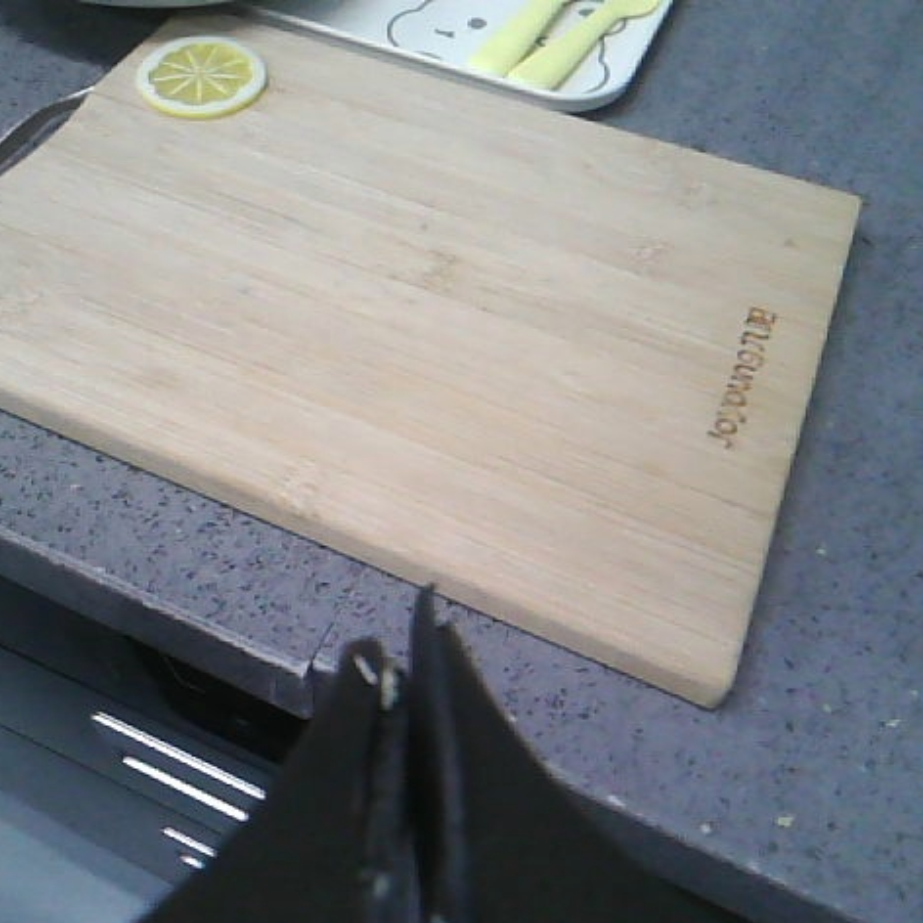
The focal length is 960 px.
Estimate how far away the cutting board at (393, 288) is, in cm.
37.5
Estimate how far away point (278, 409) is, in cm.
32.8
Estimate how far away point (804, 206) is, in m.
0.395
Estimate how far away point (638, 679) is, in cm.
29.0
